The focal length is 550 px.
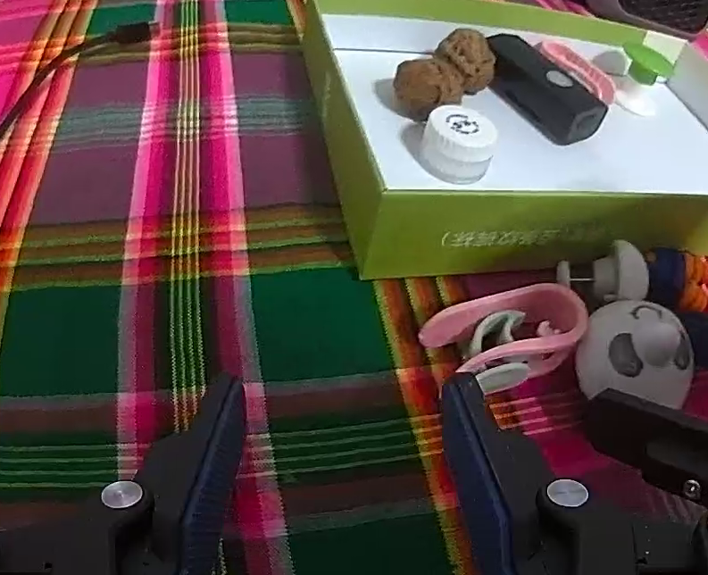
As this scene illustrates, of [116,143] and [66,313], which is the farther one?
[116,143]

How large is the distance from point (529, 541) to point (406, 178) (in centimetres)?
14.5

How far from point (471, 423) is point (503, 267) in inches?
3.23

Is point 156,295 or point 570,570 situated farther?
point 156,295

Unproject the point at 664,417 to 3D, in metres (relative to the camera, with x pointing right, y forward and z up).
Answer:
(0.073, 0.113, -0.032)

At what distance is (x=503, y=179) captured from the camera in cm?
20.4

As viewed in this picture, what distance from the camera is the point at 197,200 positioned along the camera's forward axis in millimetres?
176

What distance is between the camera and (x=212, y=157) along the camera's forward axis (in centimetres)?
19.0

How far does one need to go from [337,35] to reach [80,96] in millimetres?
121

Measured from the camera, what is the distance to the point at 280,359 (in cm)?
14.6

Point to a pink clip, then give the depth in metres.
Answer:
(511, 333), 0.153 metres

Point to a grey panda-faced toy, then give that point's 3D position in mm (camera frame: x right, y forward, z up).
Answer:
(637, 350), at (80, 140, -19)

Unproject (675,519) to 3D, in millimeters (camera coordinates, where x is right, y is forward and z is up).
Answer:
(92, 129, -68)

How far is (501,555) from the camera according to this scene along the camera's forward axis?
0.072 metres

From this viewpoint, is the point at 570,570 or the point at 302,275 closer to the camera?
the point at 570,570

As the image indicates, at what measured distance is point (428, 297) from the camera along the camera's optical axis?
166mm

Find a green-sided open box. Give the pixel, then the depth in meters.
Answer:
(566, 227), 0.159 meters

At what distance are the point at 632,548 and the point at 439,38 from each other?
0.246 m

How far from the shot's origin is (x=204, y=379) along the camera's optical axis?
13.9cm

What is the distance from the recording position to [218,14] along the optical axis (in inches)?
10.11
